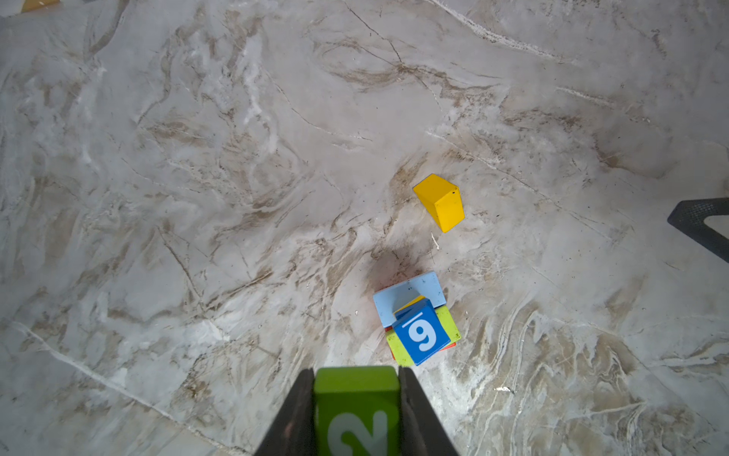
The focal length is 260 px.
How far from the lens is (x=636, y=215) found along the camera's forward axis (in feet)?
0.914

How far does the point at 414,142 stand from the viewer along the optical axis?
0.962 feet

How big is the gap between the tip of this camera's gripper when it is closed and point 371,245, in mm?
193

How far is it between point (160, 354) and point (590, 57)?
57.4 cm

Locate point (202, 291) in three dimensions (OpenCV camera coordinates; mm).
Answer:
(-172, 53, 279)

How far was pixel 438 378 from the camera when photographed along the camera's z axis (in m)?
0.264

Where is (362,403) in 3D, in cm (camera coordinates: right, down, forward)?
(0.1, 4.9, 8.3)

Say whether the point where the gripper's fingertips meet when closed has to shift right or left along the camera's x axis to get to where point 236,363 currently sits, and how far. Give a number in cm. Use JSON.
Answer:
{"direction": "left", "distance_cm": 12.9}

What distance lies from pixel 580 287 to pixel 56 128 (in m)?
0.617

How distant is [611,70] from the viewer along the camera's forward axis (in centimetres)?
29.8

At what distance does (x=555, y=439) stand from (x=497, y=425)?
58 millimetres

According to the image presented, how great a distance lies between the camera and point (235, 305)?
277mm

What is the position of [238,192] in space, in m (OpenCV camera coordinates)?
(-0.139, -0.050, 0.291)

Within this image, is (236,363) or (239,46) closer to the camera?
(236,363)

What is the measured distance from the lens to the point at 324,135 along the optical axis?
11.67 inches

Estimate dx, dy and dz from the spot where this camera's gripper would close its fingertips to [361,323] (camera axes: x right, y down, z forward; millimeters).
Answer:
(2, 32, 178)

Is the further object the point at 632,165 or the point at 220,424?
the point at 632,165

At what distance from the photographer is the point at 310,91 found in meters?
0.303

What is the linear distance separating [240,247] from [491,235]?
0.275 m

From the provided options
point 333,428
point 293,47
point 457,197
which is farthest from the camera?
point 293,47

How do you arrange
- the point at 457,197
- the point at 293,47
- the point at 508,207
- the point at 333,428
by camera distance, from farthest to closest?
the point at 293,47, the point at 508,207, the point at 457,197, the point at 333,428

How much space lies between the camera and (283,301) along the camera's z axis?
0.276 m

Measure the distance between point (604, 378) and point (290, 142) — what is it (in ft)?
1.336

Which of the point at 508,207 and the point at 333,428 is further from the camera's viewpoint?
the point at 508,207

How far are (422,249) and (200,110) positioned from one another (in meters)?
0.299

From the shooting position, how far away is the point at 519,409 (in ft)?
0.851

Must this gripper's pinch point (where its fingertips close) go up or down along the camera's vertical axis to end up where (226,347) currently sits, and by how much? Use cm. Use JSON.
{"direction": "down", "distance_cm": 5.6}
